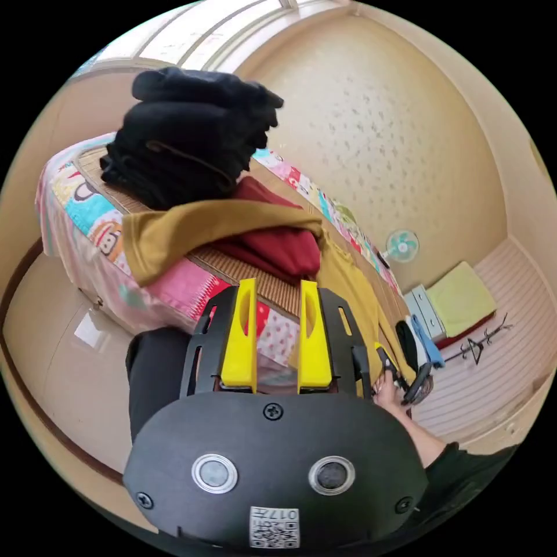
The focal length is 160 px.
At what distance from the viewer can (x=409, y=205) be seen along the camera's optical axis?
4.458 ft

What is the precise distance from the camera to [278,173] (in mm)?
907

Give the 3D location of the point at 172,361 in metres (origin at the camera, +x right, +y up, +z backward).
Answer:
(-0.180, -0.130, -0.221)

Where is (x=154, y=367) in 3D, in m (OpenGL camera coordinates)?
(-0.205, -0.137, -0.201)

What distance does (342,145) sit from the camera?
1.16m

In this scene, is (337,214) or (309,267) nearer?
(309,267)

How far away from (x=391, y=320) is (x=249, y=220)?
909 millimetres

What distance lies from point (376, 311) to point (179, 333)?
2.164 feet

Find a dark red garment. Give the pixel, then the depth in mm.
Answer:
[278, 243], 313 mm

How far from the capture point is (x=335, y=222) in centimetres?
116.7

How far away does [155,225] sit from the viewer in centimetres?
20.1

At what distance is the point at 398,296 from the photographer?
1236 millimetres

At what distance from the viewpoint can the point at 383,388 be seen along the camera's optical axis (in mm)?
373

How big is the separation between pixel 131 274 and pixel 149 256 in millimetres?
41

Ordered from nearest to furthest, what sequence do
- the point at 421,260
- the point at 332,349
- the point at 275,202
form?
the point at 332,349
the point at 275,202
the point at 421,260

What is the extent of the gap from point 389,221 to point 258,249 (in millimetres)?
1899

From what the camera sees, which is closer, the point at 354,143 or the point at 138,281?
the point at 138,281

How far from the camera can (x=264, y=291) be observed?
29.6 centimetres
